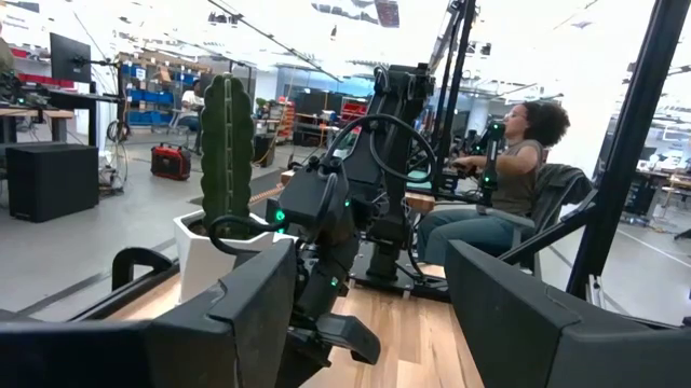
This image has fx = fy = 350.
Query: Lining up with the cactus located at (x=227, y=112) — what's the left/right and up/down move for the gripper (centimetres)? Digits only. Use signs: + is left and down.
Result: (17.4, -0.2)
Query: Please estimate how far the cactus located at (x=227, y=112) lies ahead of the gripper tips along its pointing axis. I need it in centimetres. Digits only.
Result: 38.2
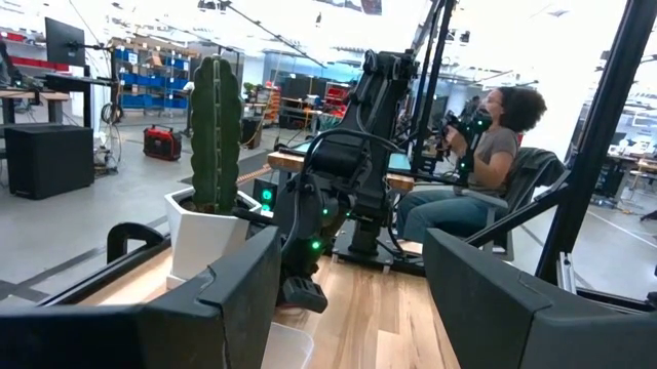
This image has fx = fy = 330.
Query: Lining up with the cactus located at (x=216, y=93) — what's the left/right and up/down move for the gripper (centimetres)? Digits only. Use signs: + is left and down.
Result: (17.2, -2.0)
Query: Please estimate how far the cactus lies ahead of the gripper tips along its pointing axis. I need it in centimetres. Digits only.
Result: 38.3
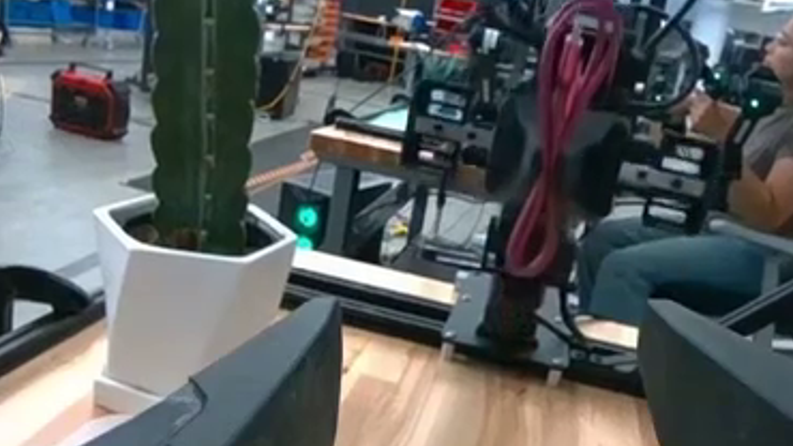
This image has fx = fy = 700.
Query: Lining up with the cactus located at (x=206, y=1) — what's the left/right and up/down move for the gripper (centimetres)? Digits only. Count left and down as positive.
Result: (17.1, -3.1)
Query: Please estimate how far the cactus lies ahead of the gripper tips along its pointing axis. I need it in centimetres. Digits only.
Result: 38.2
